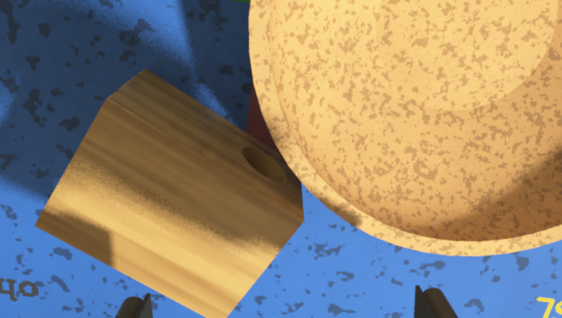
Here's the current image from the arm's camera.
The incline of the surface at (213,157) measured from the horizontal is 90°.
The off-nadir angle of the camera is 22°.
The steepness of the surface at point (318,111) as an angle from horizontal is 43°.
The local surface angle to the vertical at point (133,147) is 90°.
